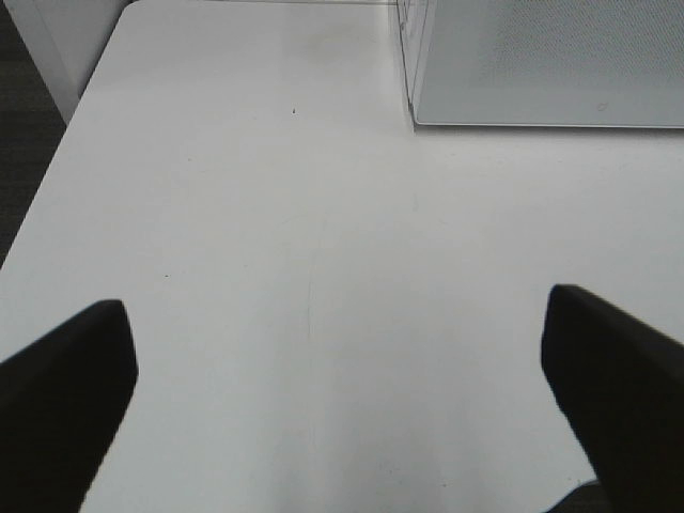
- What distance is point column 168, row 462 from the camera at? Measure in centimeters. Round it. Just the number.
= 36
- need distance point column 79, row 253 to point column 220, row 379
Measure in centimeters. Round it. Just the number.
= 18
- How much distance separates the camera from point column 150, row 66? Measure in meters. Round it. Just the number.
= 0.62
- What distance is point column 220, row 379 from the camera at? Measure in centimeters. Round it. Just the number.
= 39
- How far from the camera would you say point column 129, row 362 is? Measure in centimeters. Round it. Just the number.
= 12
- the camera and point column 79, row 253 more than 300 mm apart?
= Yes
